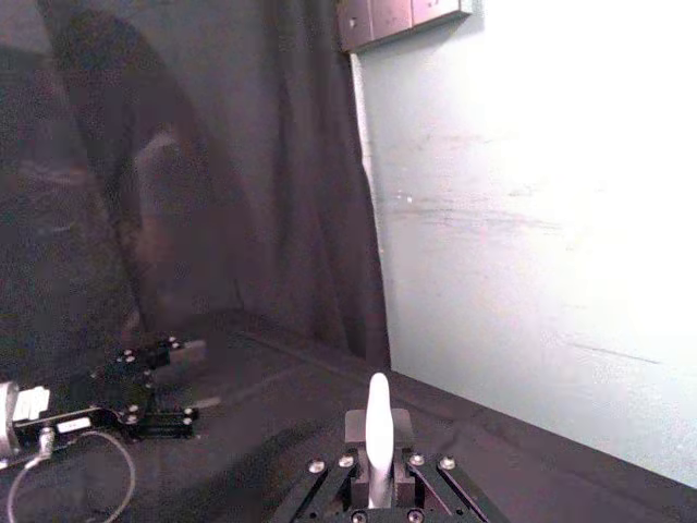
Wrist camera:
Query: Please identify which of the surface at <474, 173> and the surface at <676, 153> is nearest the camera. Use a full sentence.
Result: Between the surface at <676, 153> and the surface at <474, 173>, the nearer to the camera turns out to be the surface at <676, 153>.
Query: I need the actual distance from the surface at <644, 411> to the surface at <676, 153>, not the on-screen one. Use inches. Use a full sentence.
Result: A straight line from the surface at <644, 411> to the surface at <676, 153> would be 15.1 inches long.
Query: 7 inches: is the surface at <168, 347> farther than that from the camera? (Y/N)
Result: Y.
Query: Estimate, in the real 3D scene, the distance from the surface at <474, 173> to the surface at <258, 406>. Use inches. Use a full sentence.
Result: The distance from the surface at <474, 173> to the surface at <258, 406> is 20.4 inches.
